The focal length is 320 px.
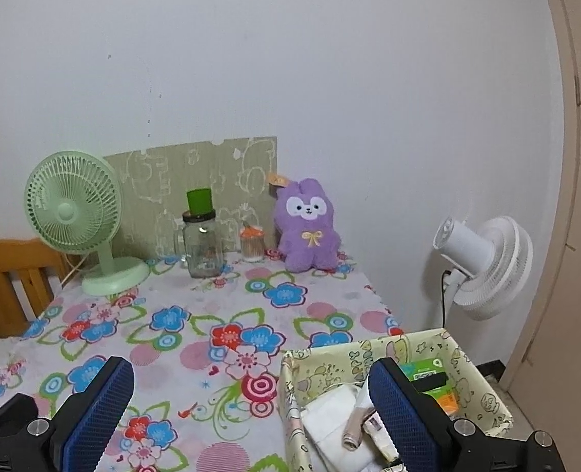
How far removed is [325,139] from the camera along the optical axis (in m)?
0.76

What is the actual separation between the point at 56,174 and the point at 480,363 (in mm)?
1636

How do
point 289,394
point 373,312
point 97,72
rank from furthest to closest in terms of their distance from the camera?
point 97,72, point 373,312, point 289,394

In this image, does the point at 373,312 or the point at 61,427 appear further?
the point at 373,312

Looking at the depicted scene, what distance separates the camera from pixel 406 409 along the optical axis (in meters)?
0.08

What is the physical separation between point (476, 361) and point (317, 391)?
48.10 inches

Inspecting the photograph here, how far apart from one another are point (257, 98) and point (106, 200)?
413 millimetres

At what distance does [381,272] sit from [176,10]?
90.1cm

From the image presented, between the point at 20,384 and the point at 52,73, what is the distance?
0.74 metres

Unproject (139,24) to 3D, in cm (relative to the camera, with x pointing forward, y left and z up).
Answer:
(58.2, 34.0, 53.4)

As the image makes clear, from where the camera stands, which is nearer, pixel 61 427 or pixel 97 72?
pixel 61 427

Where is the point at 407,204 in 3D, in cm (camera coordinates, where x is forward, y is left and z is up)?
(85.0, -33.1, 9.3)

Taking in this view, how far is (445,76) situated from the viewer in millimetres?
739

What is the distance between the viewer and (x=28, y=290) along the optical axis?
2.336ft

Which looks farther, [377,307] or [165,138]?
[165,138]

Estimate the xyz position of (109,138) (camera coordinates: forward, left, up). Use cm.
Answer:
(66.5, 43.5, 25.7)

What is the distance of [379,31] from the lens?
2.226ft

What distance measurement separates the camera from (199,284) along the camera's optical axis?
64.5 cm

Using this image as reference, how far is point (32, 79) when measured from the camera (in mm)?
556

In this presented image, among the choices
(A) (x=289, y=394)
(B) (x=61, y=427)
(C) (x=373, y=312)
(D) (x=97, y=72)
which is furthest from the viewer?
(D) (x=97, y=72)

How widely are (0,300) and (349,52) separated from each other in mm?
1280

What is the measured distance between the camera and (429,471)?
0.06 m

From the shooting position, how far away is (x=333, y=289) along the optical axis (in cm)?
62.0
